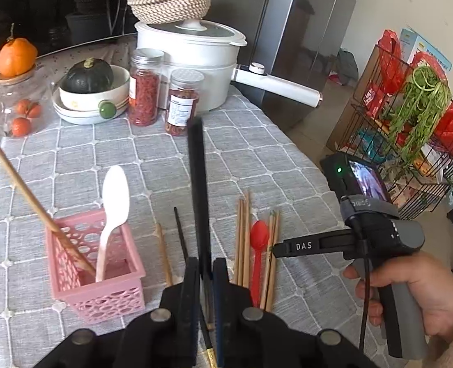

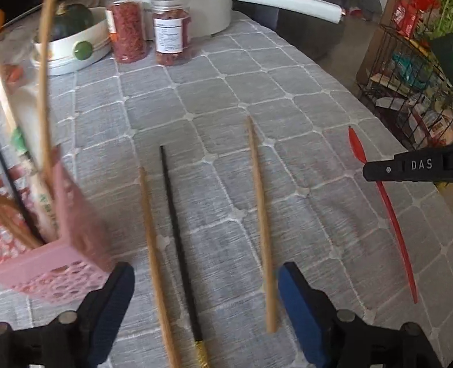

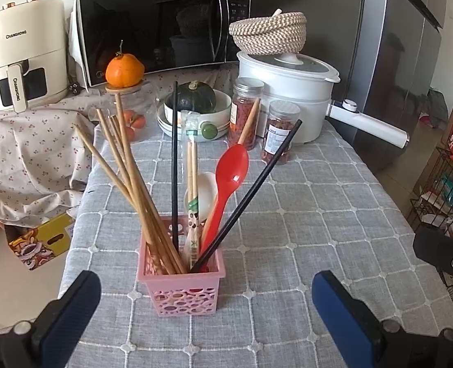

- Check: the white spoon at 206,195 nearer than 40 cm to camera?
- yes
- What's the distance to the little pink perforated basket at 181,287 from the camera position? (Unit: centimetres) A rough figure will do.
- around 21 cm
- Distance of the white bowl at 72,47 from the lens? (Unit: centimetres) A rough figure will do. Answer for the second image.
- around 30 cm
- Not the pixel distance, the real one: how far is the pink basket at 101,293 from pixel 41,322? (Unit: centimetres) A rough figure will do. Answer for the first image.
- around 12 cm
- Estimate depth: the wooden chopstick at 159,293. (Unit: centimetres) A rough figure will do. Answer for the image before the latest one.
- around 18 cm
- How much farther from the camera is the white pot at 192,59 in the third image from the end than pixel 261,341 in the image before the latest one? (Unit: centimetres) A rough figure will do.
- 26 cm
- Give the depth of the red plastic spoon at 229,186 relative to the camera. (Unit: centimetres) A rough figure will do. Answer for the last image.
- around 22 cm
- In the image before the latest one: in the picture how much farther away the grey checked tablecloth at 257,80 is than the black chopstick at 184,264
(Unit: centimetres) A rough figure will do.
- around 15 cm
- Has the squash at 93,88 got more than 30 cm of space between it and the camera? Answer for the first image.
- yes
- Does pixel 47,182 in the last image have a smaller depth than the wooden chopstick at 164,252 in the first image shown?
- no
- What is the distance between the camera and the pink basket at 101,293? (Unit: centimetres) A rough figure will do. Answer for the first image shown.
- around 17 cm
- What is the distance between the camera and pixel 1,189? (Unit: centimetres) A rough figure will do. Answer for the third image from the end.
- around 28 cm
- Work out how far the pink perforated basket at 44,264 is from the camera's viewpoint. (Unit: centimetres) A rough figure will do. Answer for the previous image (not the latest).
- around 11 cm
